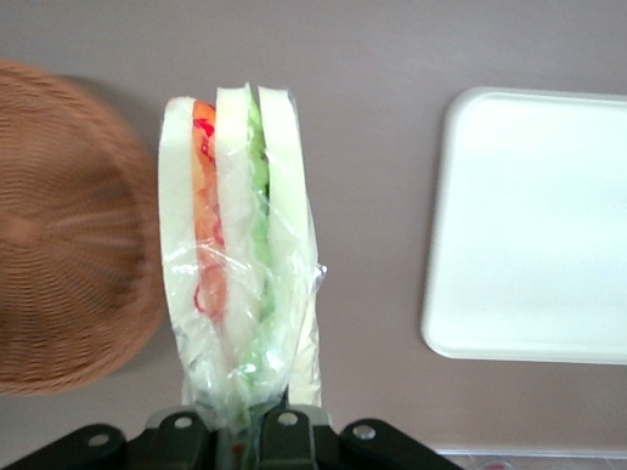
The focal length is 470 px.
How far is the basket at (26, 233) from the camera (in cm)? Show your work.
Physical size ≈ 28.4 cm
Edges: (40, 71), (40, 392)
Size in the image = 392 − 71 = 321 px
Depth = focal length × physical size / size in the image = 470 × 28.4 / 321 = 41.6 cm
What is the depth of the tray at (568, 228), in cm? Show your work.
Physical size ≈ 27.3 cm
Edges: (556, 362), (566, 95)
Size in the image = √((566 − 556)² + (362 − 95)²) = 267 px
Depth = focal length × physical size / size in the image = 470 × 27.3 / 267 = 48.1 cm
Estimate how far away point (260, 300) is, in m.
0.14
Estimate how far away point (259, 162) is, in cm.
14.4
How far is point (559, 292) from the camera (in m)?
0.48
